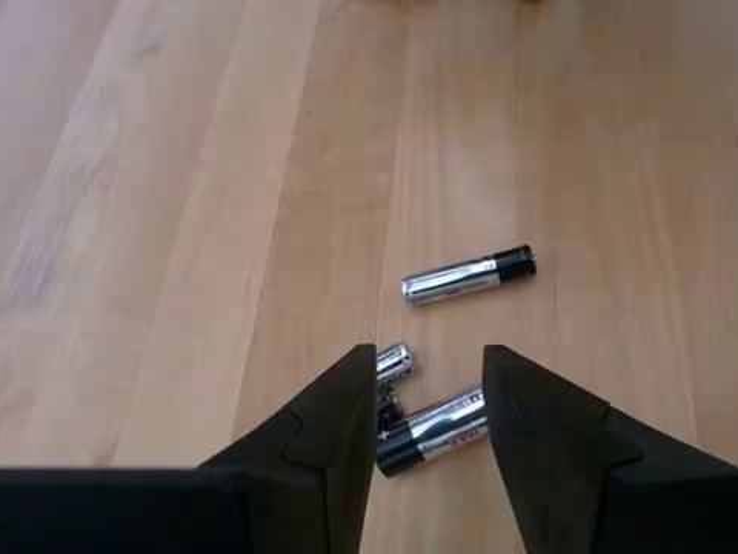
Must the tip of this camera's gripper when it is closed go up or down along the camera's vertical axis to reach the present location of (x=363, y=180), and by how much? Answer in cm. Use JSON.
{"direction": "up", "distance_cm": 5.8}

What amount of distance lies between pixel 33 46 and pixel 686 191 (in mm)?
370

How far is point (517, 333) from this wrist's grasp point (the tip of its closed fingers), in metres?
0.053

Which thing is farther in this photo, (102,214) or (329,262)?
(102,214)

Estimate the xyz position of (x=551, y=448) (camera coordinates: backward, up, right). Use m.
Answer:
(-0.072, -0.025, 0.027)

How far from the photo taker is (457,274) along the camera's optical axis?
158 mm

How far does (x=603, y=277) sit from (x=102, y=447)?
18.3 cm

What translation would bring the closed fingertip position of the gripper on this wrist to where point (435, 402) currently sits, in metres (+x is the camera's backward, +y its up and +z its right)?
(-0.043, -0.018, 0.005)

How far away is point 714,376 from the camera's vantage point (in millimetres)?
130

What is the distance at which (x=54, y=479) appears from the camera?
0.114 ft

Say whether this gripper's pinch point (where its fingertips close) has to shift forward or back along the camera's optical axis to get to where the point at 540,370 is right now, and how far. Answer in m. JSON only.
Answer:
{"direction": "back", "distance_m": 0.019}

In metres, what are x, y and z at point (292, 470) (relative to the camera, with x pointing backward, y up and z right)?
(-0.056, -0.022, -0.008)

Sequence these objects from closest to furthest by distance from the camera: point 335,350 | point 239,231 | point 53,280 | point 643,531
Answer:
1. point 643,531
2. point 335,350
3. point 239,231
4. point 53,280

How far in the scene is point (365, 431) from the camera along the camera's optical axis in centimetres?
8.3

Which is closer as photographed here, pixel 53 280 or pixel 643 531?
pixel 643 531

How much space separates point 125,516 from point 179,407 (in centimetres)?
15.6

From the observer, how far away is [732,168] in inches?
5.93

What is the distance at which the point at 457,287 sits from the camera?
158mm

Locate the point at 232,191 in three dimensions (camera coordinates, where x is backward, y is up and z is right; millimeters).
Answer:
(-214, 36, -57)

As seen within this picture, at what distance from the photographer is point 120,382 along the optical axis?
0.629 ft

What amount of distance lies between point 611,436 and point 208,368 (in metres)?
0.149

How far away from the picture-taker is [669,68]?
0.565 feet

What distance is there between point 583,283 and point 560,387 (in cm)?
8.0

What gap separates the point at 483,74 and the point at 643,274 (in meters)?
0.102

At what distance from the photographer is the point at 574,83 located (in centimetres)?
18.2

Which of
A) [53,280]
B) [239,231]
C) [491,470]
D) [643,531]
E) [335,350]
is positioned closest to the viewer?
[643,531]

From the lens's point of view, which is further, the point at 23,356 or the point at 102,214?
the point at 102,214
